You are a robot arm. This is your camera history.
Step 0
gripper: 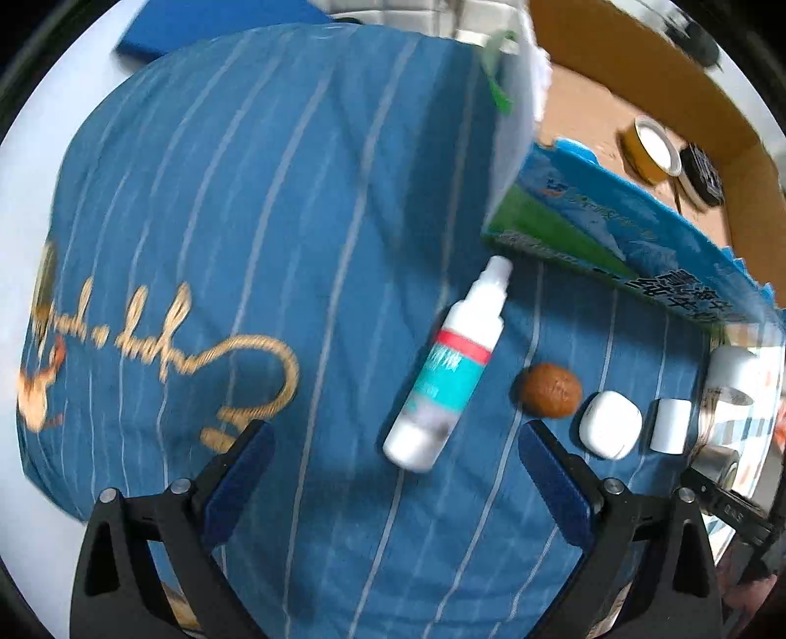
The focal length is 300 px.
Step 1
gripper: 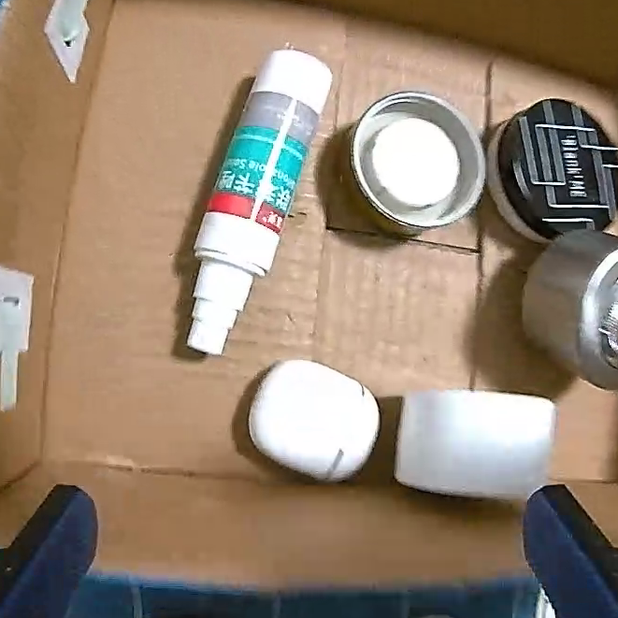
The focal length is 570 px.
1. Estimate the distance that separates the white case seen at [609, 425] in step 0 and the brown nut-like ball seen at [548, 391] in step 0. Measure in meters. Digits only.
0.06
